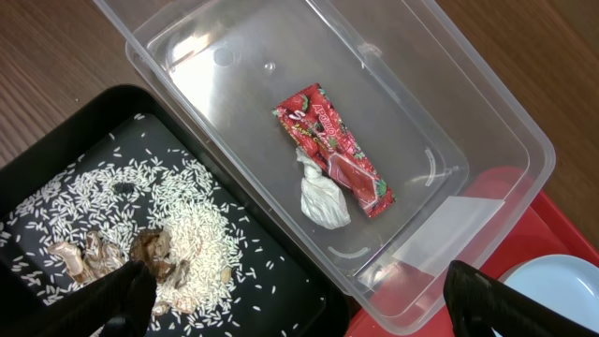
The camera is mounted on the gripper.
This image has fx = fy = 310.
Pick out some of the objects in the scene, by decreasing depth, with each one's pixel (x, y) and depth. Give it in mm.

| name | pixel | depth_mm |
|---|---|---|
| red tray | [543, 229] | 330 |
| light blue bowl | [568, 285] | 323 |
| clear plastic container | [462, 160] | 313 |
| red snack wrapper | [308, 116] | 279 |
| black tray | [117, 126] | 267 |
| crumpled white tissue | [322, 200] | 260 |

